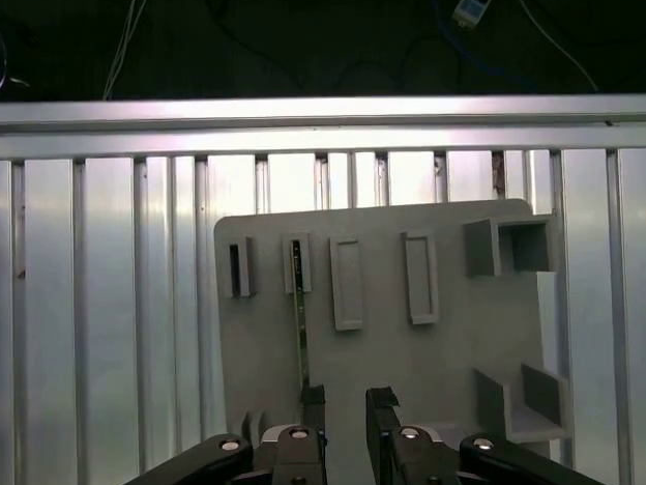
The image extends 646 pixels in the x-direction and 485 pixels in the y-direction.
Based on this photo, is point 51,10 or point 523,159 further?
point 51,10

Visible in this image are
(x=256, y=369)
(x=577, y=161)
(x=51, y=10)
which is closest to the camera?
(x=256, y=369)

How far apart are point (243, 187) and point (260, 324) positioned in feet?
0.296

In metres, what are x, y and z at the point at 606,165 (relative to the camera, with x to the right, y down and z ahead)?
(0.196, -0.053, 0.281)

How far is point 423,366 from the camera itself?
0.857 ft

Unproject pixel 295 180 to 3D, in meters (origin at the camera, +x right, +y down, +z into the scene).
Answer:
(-0.018, -0.041, 0.271)

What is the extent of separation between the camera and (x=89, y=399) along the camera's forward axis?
261mm

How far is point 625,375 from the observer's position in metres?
0.274

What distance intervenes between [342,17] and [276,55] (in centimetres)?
21.1

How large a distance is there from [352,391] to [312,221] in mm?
111

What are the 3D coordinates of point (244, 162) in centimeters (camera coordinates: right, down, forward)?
(-5.2, -5.3, 27.1)

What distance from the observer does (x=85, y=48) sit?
3.642 ft

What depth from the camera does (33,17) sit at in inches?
43.72

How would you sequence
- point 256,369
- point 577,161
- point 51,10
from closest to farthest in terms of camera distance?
1. point 256,369
2. point 577,161
3. point 51,10

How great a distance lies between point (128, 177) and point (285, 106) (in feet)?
0.371

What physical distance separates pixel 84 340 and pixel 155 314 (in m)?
0.049

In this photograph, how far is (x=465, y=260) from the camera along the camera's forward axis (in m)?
0.265

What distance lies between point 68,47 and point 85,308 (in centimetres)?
115.5

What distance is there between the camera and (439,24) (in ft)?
3.742

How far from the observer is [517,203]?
27.1 centimetres

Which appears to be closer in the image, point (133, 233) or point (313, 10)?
point (133, 233)

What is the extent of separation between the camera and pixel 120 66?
3.642 ft

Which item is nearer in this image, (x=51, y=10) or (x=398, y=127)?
(x=398, y=127)
